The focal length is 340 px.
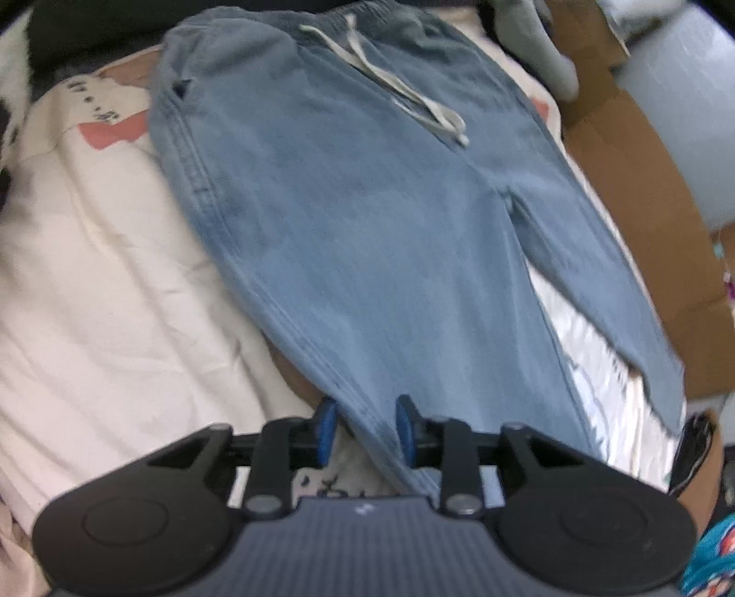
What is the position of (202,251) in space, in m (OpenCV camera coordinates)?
(-0.100, -0.040, 0.184)

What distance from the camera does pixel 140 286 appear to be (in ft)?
0.517

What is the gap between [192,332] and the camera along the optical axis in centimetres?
16.3

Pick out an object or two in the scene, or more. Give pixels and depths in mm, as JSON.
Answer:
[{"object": "white drawstring", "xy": [388, 78], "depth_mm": 283}, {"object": "cream printed bed sheet", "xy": [93, 284], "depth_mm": 143}]

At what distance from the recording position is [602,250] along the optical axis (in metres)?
0.451

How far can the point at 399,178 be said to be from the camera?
268mm

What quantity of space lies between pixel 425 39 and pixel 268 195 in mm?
341

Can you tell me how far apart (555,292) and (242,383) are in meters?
0.338

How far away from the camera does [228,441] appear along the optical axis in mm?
85

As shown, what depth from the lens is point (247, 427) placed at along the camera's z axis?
0.540 ft

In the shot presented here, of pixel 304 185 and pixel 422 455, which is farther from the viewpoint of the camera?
pixel 304 185

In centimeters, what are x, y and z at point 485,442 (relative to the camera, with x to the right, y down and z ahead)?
(3.4, 3.6, 9.1)

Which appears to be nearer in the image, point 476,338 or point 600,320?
point 476,338

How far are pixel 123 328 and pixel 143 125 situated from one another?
0.498 feet

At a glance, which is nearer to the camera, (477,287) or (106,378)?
(106,378)

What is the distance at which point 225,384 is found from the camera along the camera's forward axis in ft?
0.540

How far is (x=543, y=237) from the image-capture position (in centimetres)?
33.1

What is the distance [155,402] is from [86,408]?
0.041 metres
